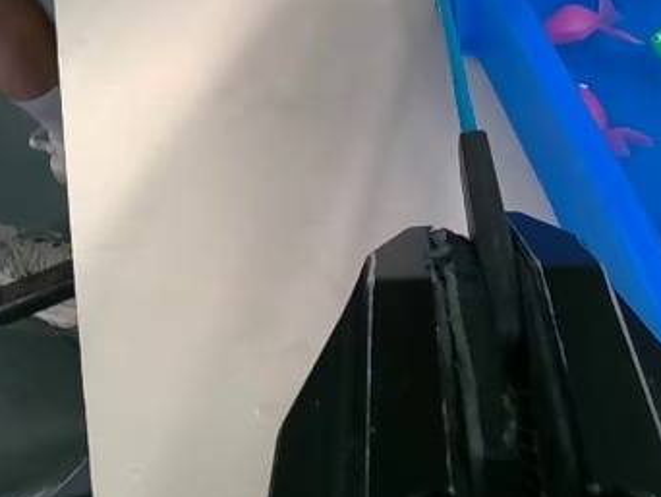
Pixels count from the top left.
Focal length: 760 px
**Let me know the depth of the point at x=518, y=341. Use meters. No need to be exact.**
0.07 m

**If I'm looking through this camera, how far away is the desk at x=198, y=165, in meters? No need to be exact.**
0.33 m

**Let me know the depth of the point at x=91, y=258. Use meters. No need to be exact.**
0.31 m

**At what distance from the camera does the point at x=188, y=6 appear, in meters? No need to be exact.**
0.37 m

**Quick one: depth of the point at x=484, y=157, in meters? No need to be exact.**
0.10 m

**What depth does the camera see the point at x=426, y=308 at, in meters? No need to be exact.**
0.07 m

